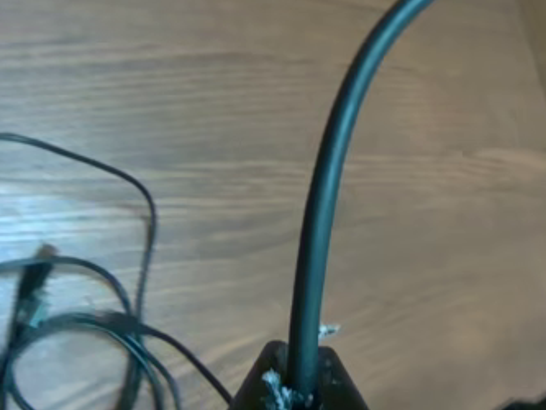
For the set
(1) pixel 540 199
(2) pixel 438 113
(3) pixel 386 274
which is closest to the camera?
(3) pixel 386 274

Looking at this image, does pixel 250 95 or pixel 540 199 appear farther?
pixel 540 199

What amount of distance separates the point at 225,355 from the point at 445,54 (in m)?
0.53

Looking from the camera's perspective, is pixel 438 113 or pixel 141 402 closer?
pixel 141 402

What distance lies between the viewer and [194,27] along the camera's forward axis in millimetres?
533

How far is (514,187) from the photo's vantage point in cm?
76.9

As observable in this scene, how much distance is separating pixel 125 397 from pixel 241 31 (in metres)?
0.37

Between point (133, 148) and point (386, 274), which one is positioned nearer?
point (133, 148)

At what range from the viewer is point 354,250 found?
0.58 m

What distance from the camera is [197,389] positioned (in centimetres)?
45.3

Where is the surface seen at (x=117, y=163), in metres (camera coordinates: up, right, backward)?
(0.036, -0.131, -0.461)

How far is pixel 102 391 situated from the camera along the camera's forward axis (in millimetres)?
415

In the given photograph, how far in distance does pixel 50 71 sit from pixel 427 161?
450mm

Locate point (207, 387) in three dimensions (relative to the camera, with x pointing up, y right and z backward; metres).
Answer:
(-0.153, -0.054, -0.458)

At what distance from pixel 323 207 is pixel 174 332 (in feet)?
1.26

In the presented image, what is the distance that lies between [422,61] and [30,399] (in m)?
0.60

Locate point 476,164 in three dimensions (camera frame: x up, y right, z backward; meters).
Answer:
(0.057, 0.287, -0.732)

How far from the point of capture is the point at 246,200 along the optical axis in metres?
0.52

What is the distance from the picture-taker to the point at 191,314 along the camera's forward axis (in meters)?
0.47

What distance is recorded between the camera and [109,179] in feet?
1.49

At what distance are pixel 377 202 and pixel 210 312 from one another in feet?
0.80

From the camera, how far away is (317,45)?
2.032 ft

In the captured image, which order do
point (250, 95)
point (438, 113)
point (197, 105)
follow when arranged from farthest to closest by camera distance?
1. point (438, 113)
2. point (250, 95)
3. point (197, 105)
